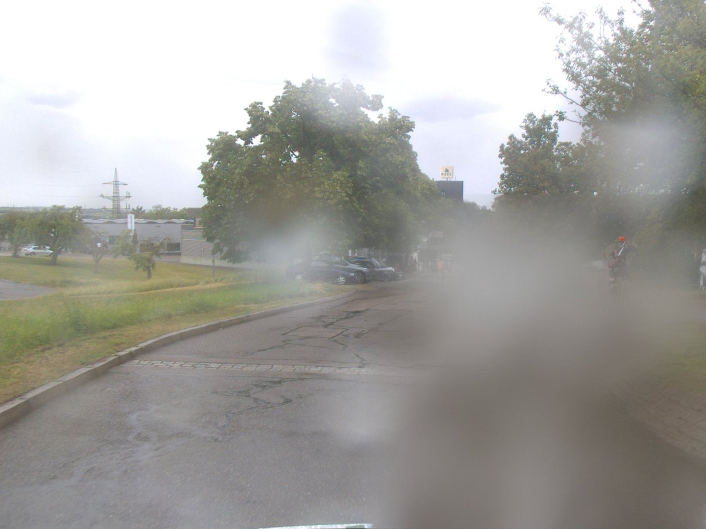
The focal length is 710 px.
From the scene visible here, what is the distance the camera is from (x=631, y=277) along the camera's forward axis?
148 ft

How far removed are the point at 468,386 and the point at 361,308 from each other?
11559 millimetres

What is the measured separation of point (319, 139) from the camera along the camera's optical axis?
1235 inches

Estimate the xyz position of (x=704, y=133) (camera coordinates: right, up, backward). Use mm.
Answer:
(3511, 1251, -7045)

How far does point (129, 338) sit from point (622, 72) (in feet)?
26.4

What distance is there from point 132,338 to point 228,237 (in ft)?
60.8

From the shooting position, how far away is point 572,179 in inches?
1187

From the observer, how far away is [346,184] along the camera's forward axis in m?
30.2

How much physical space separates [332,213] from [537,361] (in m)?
19.6

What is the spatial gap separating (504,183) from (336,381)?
975 inches

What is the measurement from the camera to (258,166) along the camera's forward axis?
31.4 m

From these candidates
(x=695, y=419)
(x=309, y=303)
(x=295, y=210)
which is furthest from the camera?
(x=295, y=210)

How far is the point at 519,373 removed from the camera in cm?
1028

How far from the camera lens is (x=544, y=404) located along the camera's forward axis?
8.00 meters

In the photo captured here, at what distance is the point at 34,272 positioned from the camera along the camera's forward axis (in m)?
74.2

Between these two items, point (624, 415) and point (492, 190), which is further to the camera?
point (492, 190)

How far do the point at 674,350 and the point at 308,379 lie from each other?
6.10 m

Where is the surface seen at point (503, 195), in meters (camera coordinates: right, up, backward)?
(6.83, 2.98, -32.21)

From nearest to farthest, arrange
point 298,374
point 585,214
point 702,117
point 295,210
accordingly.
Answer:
point 702,117 → point 298,374 → point 295,210 → point 585,214

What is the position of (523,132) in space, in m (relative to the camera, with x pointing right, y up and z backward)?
(8.28, 6.07, -34.33)

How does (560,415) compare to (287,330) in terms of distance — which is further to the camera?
(287,330)

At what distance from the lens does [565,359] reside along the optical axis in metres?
11.8

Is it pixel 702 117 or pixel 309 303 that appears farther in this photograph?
pixel 309 303
